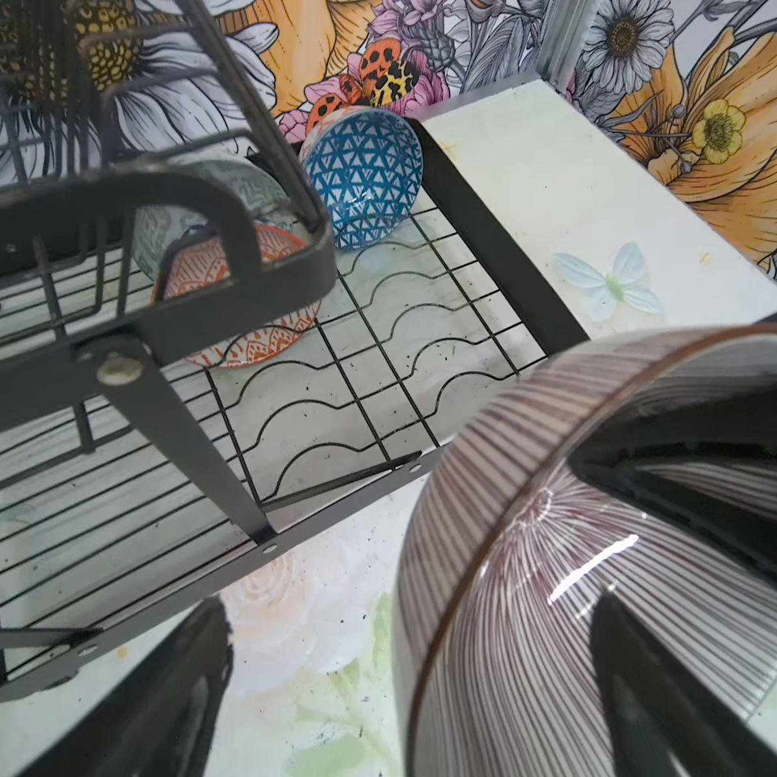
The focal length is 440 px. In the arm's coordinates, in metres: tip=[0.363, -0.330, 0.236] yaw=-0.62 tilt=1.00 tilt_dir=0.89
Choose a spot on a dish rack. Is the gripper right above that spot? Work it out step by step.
Dish rack: pixel (22, 358)
Spot straight below the gripper: (408, 627)
Offset right in the picture ~ -0.076 m
Offset up in the picture ~ 0.041 m
Picture right, in the arm's axes = (cos(yaw), sin(yaw)) = (cos(-0.62), sin(-0.62)) = (0.814, -0.581)
Picture up, in the arm's axes = (-sin(yaw), cos(yaw)) = (0.581, 0.814)
Move = offset right * picture right + offset up * picture up = -0.076 * (0.814, -0.581) + 0.041 * (0.581, 0.814) = (-0.038, 0.078) m
Target = tip + move = (0.363, -0.330) + (-0.038, 0.078) = (0.325, -0.252) m
Distance to move = sqrt((-0.038)**2 + 0.078**2) = 0.087 m
Lined up (within 0.02 m)? 0.087 >= 0.02, so no
